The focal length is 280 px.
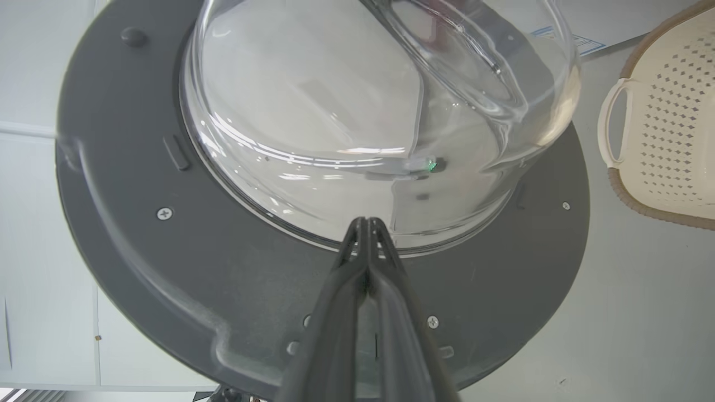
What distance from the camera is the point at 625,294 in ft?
1.376

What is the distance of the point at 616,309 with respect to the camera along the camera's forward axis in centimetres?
42.1

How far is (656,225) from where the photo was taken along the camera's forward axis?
1.321 ft

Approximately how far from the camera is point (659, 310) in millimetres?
370

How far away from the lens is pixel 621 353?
0.396 meters

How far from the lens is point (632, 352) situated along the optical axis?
385 mm

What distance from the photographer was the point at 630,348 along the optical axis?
38.8 cm

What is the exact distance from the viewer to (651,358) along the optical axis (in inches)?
14.25
